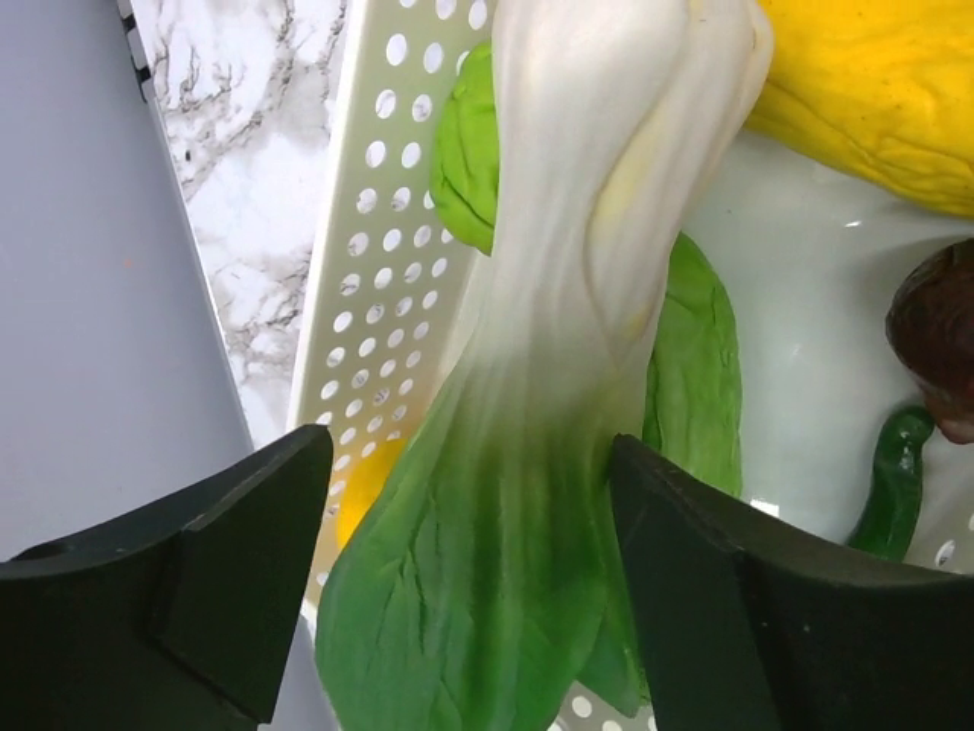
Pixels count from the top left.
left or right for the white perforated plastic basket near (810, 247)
right

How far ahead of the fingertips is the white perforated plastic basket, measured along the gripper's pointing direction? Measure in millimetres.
~69 mm

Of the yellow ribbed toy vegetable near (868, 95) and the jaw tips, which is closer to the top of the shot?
the yellow ribbed toy vegetable near (868, 95)

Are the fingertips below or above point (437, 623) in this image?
above

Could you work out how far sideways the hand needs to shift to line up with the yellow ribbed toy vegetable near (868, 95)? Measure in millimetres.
89 mm right

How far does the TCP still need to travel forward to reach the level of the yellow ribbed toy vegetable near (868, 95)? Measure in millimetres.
~49 mm

